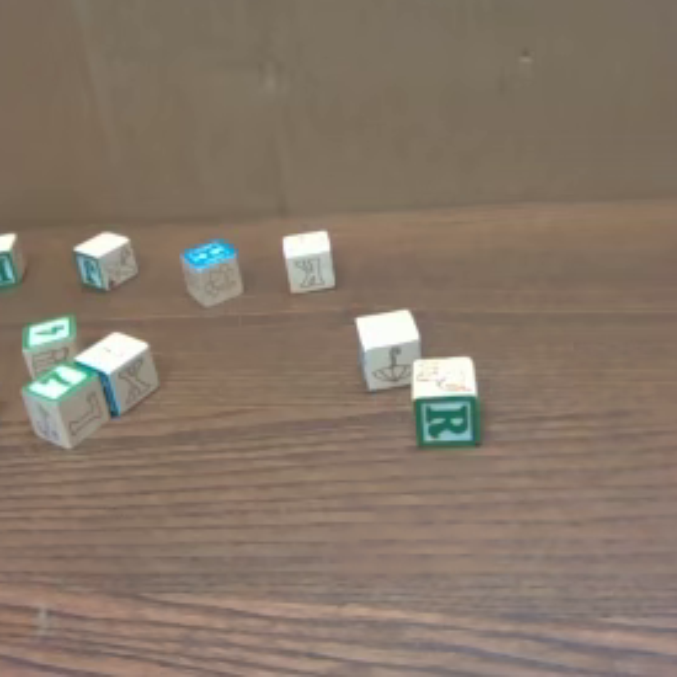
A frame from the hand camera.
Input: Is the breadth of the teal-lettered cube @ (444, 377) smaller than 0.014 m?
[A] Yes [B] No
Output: [B]
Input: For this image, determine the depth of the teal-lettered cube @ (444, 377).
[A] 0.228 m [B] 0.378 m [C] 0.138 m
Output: [B]
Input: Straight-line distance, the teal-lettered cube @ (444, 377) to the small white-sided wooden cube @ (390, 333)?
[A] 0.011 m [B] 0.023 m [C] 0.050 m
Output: [C]
